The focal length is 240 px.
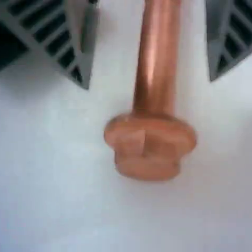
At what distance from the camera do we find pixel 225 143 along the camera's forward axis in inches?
6.09

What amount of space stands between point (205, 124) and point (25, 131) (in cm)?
11.4

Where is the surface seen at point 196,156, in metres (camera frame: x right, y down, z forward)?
(0.047, 0.020, 0.158)

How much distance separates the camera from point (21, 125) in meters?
0.150

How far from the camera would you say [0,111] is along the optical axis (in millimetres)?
147

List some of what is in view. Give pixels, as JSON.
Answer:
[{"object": "copper bolt", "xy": [149, 144]}]

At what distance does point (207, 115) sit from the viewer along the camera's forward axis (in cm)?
14.8

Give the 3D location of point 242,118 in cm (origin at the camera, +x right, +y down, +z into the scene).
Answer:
(7.3, -0.5, 14.9)

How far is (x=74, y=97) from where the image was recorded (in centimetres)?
14.4

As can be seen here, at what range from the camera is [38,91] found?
0.143 metres

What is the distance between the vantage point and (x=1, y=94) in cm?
14.3

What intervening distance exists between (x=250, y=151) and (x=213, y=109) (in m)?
0.039

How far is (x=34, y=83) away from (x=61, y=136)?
36mm

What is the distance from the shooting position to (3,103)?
0.476ft
